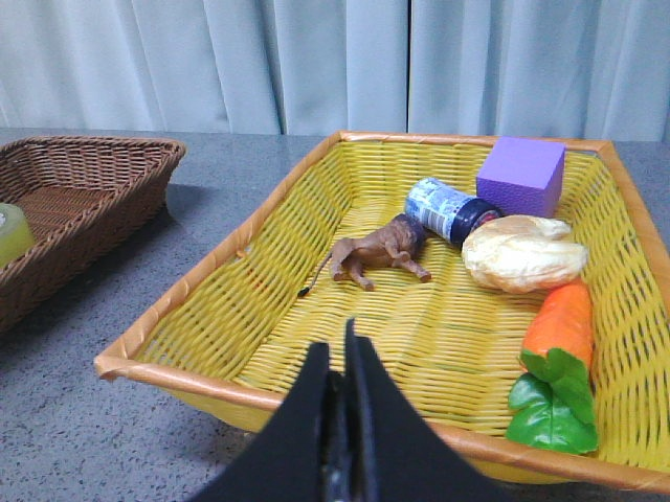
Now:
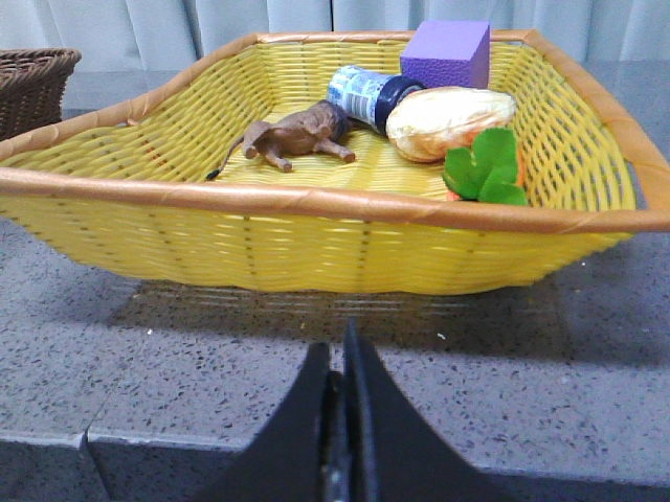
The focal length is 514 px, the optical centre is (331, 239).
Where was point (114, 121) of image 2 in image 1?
[227, 257]
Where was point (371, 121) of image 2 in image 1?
[446, 238]
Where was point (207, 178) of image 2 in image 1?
[299, 295]
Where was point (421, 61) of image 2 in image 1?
[496, 183]
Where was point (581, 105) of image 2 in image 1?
[650, 280]
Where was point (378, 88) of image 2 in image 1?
[455, 210]
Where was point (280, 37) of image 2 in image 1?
[362, 135]
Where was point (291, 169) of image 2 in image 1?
[372, 288]
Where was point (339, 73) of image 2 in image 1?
[418, 187]
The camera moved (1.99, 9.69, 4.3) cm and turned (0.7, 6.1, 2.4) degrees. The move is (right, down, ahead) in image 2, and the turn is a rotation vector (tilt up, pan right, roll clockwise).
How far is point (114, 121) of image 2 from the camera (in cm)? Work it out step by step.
Match in image 1: (227, 257)
Lens distortion: small
With the camera's turn undone = (227, 257) rotated by (-0.7, -6.1, -2.4) degrees = (170, 270)
Shift in y = 270 - 121 = 149 px
Pixels from centre = 270 - 239 = 31 px
Depth = (focal length × move down - pixels from centre × move ahead) / shift = (514 × 9.69 - 31 × 4.3) / 149 = (4980.66 - 133.3) / 149 = 4847.36 / 149 = 32.5 cm
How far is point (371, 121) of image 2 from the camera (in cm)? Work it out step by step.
Match in image 1: (446, 238)
Lens distortion: small
With the camera's turn undone = (446, 238) rotated by (-0.7, -6.1, -2.4) degrees = (390, 241)
Shift in y = 241 - 121 = 120 px
Pixels from centre = 241 - 239 = 2 px
Depth = (focal length × move down - pixels from centre × move ahead) / shift = (514 × 9.69 - 2 × 4.3) / 120 = (4980.66 - 8.6) / 120 = 4972.06 / 120 = 41.4 cm
